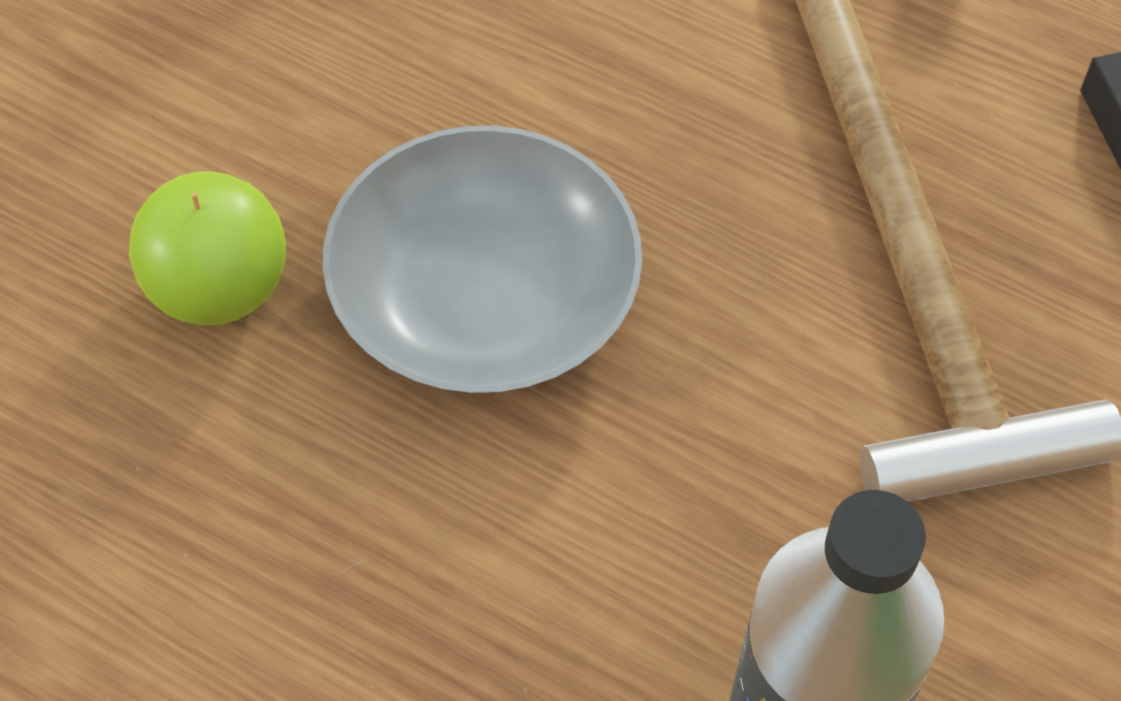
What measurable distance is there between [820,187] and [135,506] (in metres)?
0.35

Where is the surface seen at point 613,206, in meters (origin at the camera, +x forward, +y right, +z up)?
(0.883, 0.024, 0.066)

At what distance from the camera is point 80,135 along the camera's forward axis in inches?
36.70

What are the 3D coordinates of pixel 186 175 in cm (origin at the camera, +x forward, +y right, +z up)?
(85.4, -16.5, 7.7)

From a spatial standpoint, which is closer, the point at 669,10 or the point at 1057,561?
the point at 1057,561

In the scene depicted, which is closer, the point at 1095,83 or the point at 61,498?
the point at 61,498

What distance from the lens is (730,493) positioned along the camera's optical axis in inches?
33.01

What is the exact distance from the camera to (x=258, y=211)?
2.774 ft

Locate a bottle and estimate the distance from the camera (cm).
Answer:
[845,611], 62.0 cm

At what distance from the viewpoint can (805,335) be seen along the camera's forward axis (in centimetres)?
88.0

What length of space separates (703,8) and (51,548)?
417 millimetres

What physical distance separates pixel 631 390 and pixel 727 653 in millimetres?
130

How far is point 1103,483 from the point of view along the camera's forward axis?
2.767 ft

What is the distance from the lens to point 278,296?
2.910 feet

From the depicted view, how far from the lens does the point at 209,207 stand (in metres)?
0.83

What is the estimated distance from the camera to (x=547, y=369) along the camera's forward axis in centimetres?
84.8

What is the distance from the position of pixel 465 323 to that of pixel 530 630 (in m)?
0.15

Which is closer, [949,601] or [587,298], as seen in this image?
[949,601]
